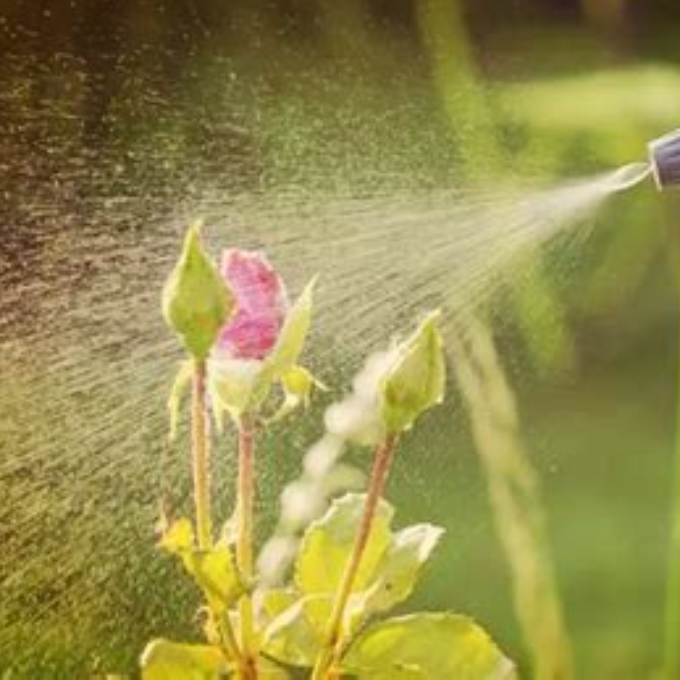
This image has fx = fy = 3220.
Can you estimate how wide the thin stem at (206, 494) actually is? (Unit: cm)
Around 0.4 centimetres.
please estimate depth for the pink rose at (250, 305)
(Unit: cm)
Around 102.3 centimetres.
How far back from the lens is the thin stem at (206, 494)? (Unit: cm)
Around 102.4 centimetres.
